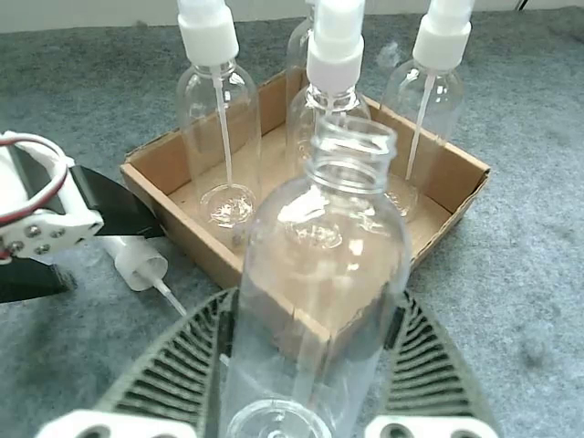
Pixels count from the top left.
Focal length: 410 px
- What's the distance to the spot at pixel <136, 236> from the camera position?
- 22.7 cm
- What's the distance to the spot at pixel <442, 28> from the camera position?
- 17.5 cm
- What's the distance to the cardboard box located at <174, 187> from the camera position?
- 26.8 cm
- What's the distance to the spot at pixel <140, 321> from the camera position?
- 21.8 cm
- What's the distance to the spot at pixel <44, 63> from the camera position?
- 35.5 cm
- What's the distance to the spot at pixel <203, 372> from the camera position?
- 8.9 cm
